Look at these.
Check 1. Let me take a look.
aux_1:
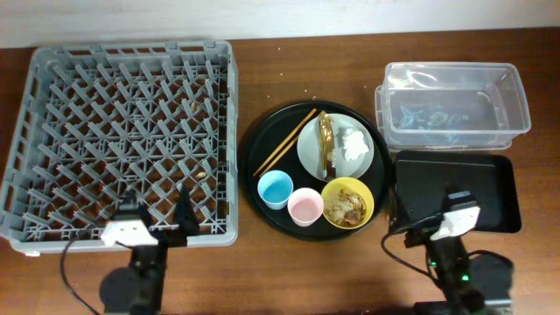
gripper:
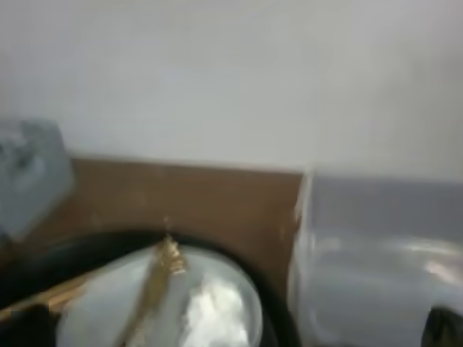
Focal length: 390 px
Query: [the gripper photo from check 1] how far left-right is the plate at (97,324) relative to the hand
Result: The left/right gap between the gripper fingers and the plate at (97,324) measures 5.4 inches left.
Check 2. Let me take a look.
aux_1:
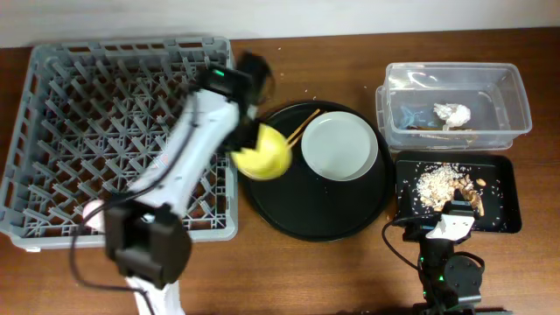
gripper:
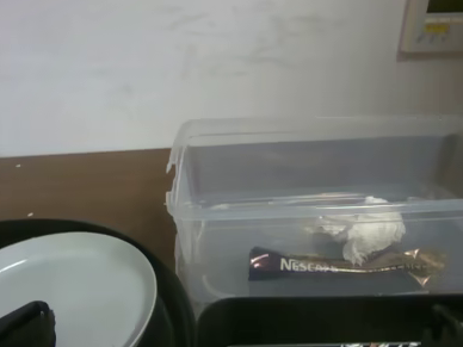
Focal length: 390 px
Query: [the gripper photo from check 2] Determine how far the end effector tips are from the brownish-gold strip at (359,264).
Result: The separation between the fingertips and the brownish-gold strip at (359,264) measures 9.8 inches.
